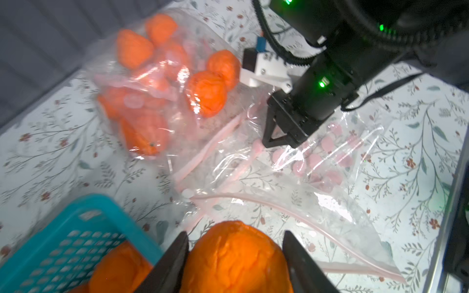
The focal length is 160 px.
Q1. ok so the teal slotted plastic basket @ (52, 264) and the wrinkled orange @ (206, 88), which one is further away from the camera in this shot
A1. the wrinkled orange

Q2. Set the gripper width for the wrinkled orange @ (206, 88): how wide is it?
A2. 68 mm

